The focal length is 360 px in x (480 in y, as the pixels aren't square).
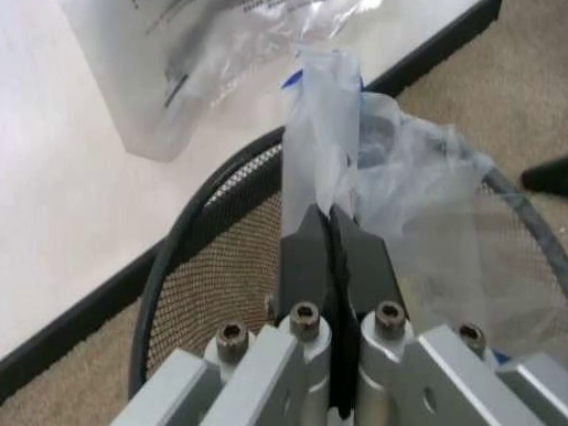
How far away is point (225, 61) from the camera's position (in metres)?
0.388

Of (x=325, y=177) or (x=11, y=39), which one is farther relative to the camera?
(x=11, y=39)

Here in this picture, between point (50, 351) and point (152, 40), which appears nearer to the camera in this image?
point (152, 40)

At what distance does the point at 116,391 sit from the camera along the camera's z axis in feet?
1.507

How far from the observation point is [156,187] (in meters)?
0.449

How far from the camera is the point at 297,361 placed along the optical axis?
80 mm

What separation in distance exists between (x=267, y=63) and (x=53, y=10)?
8.23 inches

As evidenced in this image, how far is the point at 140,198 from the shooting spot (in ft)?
1.463

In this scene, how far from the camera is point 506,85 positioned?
1.972 ft

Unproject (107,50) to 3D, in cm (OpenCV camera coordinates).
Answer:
(-13.1, -9.0, 27.0)

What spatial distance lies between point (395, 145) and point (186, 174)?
319 millimetres

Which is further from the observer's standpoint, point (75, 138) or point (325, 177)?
point (75, 138)

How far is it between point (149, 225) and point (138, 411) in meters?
0.433

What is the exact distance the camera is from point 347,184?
144 mm

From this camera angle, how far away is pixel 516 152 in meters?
0.534

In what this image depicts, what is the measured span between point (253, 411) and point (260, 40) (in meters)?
0.377

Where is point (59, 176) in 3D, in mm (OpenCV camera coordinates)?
(-235, -29, 378)
